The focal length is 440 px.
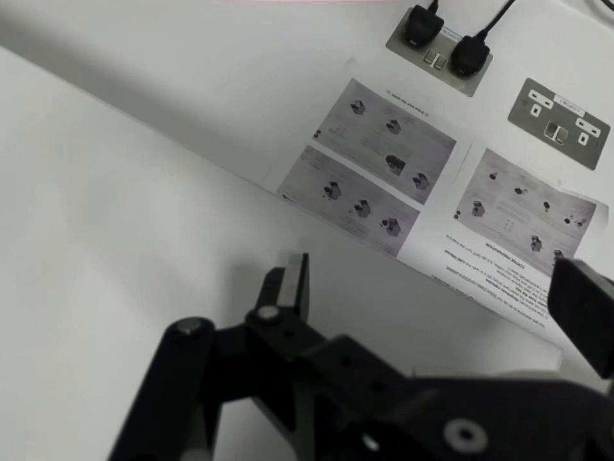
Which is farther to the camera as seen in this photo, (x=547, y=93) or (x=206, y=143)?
(x=547, y=93)

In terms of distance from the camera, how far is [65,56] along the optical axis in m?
0.56

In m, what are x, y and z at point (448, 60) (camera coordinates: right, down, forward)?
(0.207, -0.248, 0.631)

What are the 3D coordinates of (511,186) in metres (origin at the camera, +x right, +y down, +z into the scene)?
(0.280, -0.060, 0.588)

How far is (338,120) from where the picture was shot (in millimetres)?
581

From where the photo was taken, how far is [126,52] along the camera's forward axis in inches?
22.35

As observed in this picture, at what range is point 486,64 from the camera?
63.6 centimetres

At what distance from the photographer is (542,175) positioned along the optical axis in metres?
0.60

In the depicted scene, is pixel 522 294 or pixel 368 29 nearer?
pixel 522 294

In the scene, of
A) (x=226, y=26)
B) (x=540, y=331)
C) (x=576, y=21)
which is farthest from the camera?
(x=576, y=21)

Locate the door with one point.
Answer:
(39, 225)

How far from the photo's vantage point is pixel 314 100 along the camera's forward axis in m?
0.58

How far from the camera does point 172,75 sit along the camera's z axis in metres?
0.57

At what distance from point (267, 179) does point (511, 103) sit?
0.38 metres

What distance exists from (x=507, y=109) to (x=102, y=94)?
1.790ft

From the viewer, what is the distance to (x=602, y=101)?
0.64 m

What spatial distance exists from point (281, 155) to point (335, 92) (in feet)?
0.40

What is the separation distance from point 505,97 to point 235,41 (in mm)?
391
